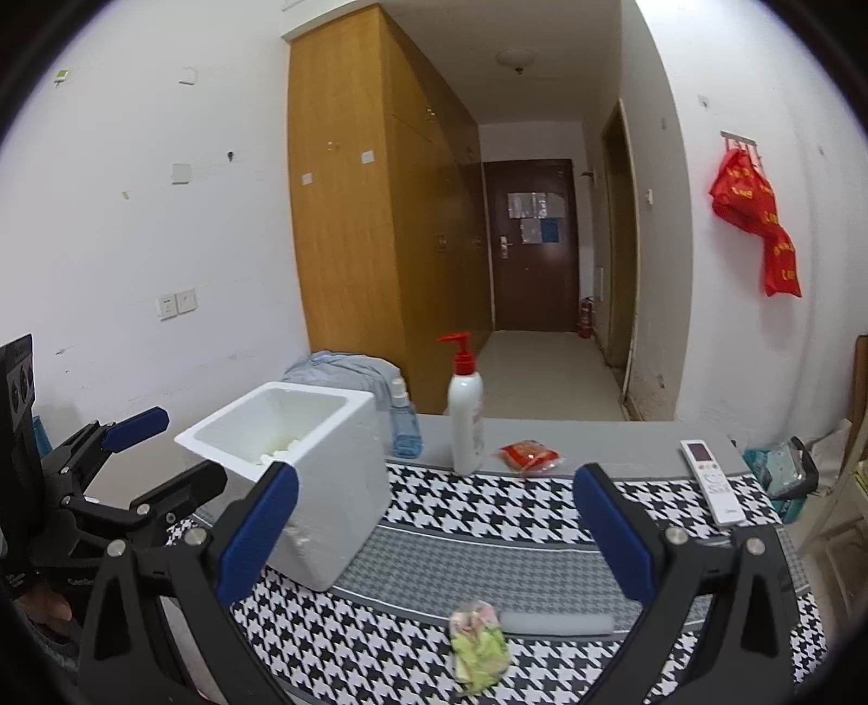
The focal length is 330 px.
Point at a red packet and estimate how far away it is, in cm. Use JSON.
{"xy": [529, 456], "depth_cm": 44.7}
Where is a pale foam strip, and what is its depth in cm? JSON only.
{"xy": [556, 624], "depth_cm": 21.7}
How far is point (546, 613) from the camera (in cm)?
23.8
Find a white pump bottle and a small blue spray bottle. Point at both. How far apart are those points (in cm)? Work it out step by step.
White pump bottle: at (467, 412), depth ~ 42.6 cm
Small blue spray bottle: at (404, 426), depth ~ 50.3 cm
Difference in the image plane ~ 9.3 cm
Depth difference = 50.3 - 42.6 = 7.7 cm
Straight-line distance = sqrt(difference in the image plane**2 + depth difference**2) = sqrt(9.3**2 + 7.7**2) = 12.1 cm
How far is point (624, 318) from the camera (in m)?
2.42
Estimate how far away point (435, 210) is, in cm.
192.6
